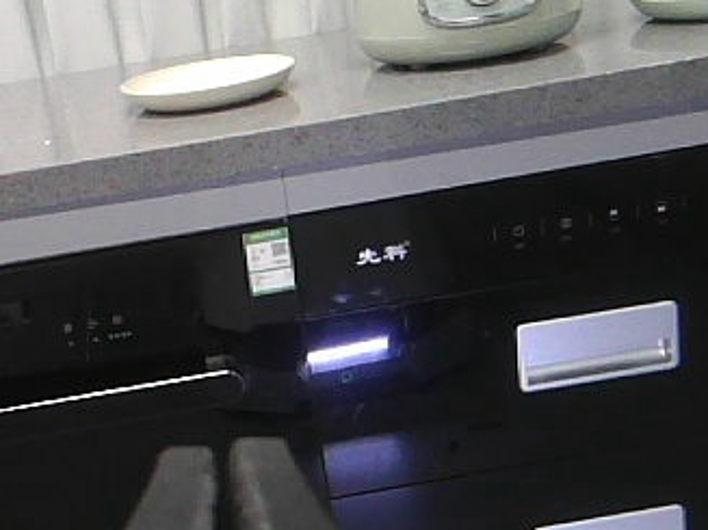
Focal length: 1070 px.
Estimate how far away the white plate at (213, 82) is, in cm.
117.6
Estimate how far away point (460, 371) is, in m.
1.098
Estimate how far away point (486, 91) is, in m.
1.006
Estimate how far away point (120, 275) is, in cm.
103.2
